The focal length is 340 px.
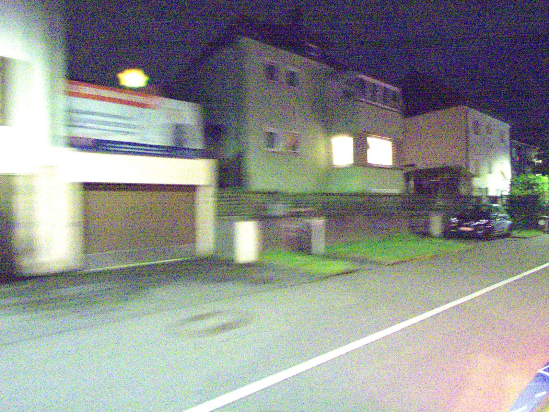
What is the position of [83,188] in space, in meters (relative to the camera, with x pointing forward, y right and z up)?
(8.29, -4.65, 0.41)

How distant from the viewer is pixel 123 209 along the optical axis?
349 inches

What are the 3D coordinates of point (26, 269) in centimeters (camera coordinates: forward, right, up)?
(734, -532, -131)

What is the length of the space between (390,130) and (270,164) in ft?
21.7

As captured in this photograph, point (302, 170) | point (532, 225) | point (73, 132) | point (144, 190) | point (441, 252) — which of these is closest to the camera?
point (73, 132)

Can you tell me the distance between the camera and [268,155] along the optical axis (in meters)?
13.9

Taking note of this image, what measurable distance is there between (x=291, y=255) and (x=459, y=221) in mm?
9892

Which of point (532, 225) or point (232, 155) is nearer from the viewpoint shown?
point (232, 155)

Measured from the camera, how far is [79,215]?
8.25 meters

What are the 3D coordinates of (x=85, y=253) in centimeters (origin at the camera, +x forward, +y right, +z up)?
(830, -459, -110)

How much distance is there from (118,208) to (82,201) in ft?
2.75

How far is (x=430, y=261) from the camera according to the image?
864 cm

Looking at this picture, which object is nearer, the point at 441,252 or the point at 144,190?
the point at 144,190

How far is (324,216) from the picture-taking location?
10.5m

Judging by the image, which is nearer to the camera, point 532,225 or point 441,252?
point 441,252

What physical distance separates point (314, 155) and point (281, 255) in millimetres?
7782

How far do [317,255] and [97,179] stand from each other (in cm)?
568

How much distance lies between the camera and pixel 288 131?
48.0 ft

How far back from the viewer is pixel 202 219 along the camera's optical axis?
10284mm

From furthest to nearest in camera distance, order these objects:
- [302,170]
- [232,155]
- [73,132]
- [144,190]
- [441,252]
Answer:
[302,170] → [232,155] → [441,252] → [144,190] → [73,132]

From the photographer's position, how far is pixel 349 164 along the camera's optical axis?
50.2 feet

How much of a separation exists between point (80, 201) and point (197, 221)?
313cm

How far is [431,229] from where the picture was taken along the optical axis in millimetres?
15781
